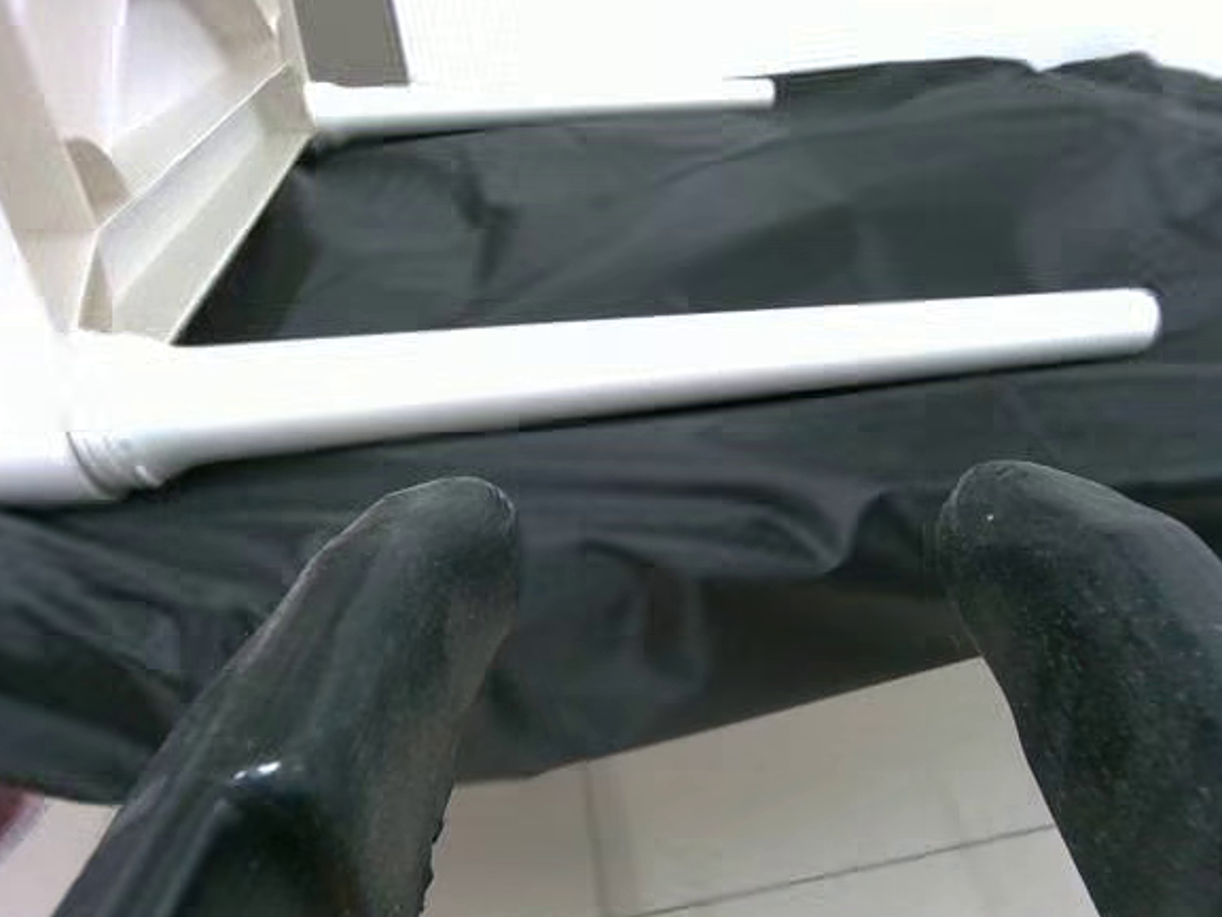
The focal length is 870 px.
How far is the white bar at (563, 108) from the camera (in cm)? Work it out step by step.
Actual size ≈ 35.3 cm
Edges: (310, 111), (767, 106)
Size in pixels = √((767 − 310)² + (111 − 106)²) = 457 px
Distance from the camera = focal length × actual size / size in pixels = 870 × 35.3 / 457 = 67.2 cm
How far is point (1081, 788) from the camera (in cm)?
7.2
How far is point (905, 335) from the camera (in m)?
0.312
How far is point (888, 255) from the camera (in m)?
0.407
